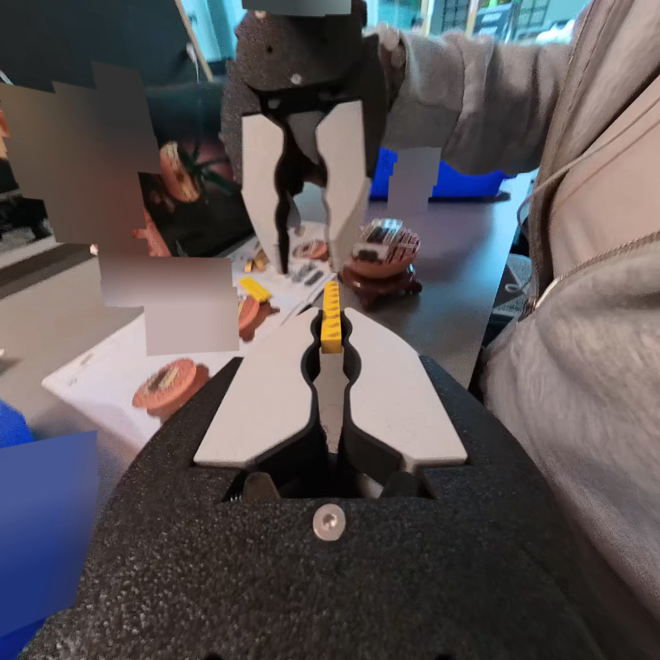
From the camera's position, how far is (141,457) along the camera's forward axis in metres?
0.07

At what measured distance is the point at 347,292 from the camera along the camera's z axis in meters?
0.32

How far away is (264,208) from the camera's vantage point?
166mm

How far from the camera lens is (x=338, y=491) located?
16.8 centimetres

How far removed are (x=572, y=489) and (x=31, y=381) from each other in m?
0.41

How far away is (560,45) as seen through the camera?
218 mm

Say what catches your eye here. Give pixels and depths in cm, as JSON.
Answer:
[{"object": "bright yellow studded lego strip", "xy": [332, 321], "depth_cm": 11.7}, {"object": "terracotta-orange round lego pot", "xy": [384, 250], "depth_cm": 25.0}]

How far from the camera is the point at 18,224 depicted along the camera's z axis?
1568mm

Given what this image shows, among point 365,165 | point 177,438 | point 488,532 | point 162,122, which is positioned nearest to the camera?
point 488,532

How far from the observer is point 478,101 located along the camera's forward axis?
22.2 cm

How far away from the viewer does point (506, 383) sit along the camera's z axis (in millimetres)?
188

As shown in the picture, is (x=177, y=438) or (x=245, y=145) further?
(x=245, y=145)

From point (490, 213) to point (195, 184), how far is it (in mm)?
431

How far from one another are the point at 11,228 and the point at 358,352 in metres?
2.41

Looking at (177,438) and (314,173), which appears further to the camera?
(314,173)

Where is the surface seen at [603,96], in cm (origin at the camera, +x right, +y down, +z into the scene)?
(16.3, -13.9, 16.5)

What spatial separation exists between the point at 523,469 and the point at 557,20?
22.042 ft

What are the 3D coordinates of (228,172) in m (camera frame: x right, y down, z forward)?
(-0.141, -0.219, 0.386)
